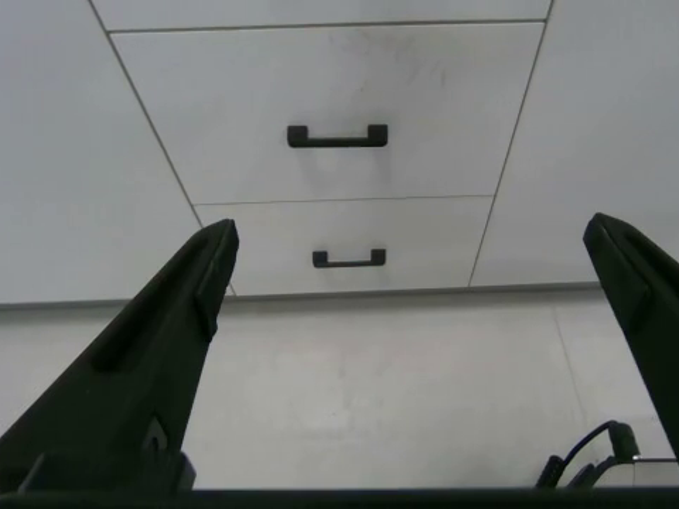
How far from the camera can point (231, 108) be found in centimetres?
45.2

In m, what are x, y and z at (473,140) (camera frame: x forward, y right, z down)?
(0.474, 0.141, -0.121)

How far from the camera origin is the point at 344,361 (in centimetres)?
74.8

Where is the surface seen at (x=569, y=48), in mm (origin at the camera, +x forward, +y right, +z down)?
(390, 205, -184)

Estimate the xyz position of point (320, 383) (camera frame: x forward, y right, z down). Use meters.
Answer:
(0.728, -0.030, 0.204)

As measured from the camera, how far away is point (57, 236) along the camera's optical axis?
61.8 cm

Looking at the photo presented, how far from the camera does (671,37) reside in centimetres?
38.0

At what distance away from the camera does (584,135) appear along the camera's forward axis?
1.526 ft

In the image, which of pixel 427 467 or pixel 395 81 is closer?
pixel 395 81

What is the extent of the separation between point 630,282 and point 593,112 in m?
0.420

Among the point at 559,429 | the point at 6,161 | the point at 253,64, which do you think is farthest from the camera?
the point at 559,429

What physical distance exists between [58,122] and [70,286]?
319 mm

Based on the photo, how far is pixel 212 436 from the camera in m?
0.692

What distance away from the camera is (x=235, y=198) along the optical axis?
553 millimetres

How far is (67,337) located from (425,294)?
61.5 cm

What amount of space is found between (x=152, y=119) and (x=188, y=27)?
110 millimetres

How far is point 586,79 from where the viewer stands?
413 mm

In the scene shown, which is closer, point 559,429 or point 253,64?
point 253,64

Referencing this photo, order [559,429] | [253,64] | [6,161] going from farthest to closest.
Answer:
[559,429], [6,161], [253,64]

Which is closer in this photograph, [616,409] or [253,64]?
[253,64]

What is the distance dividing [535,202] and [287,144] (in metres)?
0.306

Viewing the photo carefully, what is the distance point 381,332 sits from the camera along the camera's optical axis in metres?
0.772

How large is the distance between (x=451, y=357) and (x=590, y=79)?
1.539 feet
